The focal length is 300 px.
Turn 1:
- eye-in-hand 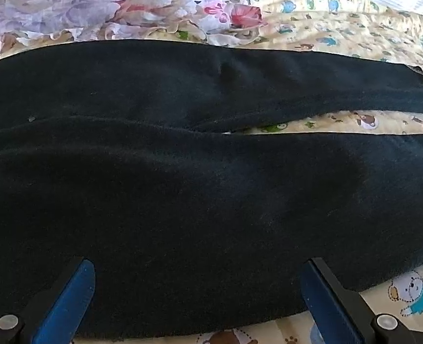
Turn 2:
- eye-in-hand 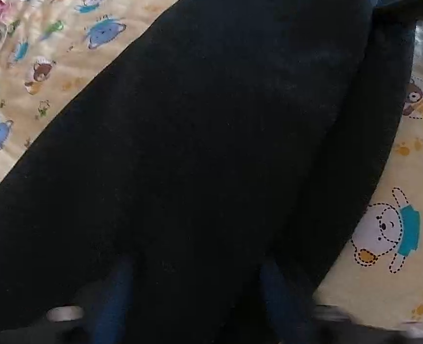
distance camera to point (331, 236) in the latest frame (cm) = 10.9
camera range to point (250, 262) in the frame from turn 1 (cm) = 14.9
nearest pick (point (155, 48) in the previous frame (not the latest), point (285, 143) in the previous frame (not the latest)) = point (285, 143) in the previous frame (not the latest)
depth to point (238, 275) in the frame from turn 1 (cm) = 14.5
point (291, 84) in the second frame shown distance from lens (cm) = 12.3
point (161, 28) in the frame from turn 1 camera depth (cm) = 35.5
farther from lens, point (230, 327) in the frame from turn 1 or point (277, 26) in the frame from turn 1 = point (277, 26) in the frame from turn 1
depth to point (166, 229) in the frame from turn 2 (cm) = 10.9
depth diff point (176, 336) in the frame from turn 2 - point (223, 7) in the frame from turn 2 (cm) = -4.2
